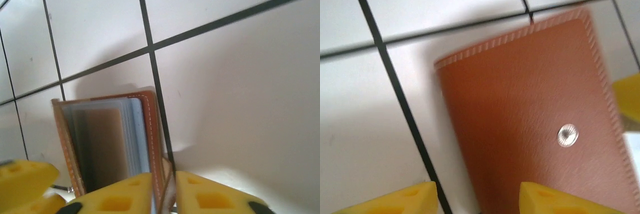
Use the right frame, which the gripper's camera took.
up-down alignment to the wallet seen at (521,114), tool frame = Up: 2.5cm.
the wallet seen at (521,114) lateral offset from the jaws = Right: 2.0cm.
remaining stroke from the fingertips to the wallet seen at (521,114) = 2.2cm.
